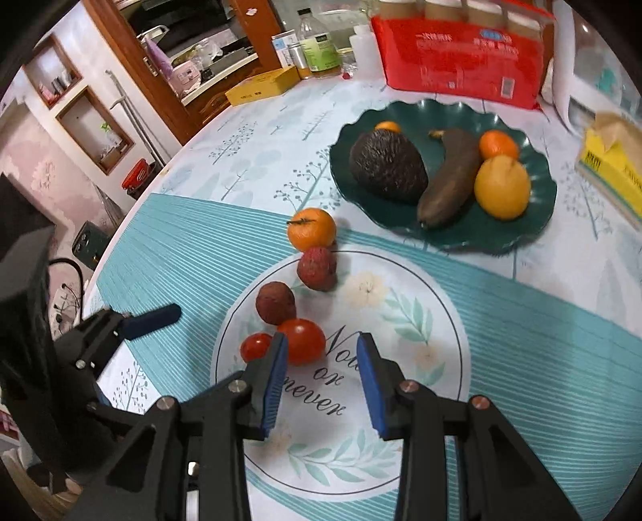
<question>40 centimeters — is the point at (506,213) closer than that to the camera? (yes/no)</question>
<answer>yes</answer>
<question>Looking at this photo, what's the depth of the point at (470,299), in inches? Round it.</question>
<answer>6 inches</answer>
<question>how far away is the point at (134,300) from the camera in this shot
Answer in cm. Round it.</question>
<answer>27 centimeters</answer>
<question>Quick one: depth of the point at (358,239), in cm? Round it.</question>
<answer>21 centimeters</answer>
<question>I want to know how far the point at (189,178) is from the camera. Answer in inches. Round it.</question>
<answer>15 inches</answer>
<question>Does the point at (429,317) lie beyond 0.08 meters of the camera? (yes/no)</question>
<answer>yes</answer>
